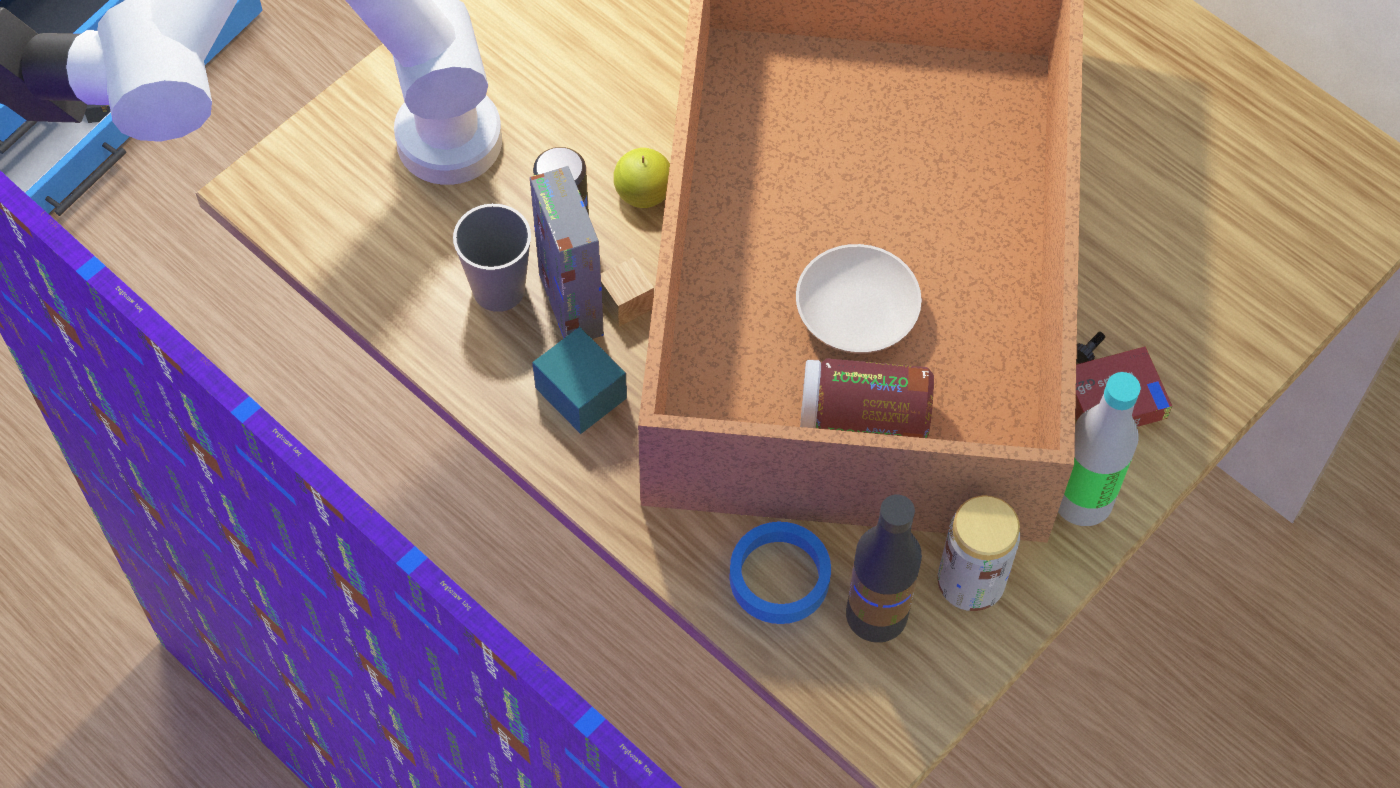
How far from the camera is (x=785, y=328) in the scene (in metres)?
2.357

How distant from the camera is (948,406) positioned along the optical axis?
2.316 metres

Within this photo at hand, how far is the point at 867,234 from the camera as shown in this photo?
2412 mm

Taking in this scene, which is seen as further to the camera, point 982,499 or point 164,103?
point 982,499

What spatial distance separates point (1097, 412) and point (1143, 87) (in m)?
0.545

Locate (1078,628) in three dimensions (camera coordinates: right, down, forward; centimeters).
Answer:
(50.9, 31.5, 309.2)

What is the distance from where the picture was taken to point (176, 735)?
3007 mm

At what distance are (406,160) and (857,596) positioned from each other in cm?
69.6

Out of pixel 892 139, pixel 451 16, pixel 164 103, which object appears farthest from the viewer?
pixel 892 139

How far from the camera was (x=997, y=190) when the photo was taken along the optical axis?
2.440 m

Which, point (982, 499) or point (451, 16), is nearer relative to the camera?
point (982, 499)

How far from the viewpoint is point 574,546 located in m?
3.142

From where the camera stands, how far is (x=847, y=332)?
235.1 cm

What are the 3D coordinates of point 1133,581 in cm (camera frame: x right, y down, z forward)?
(58.9, 25.5, 312.6)

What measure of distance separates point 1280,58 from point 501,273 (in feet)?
2.967

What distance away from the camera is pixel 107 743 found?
300.0 cm

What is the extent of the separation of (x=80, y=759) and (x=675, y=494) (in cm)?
115.1
